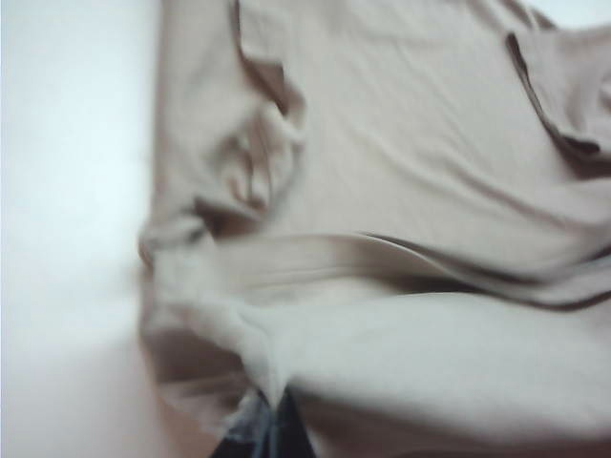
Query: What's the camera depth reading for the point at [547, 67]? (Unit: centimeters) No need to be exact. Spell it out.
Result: Forty-seven centimetres
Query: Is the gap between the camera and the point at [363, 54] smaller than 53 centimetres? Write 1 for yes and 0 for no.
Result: 1
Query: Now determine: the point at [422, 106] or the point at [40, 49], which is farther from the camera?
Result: The point at [422, 106]
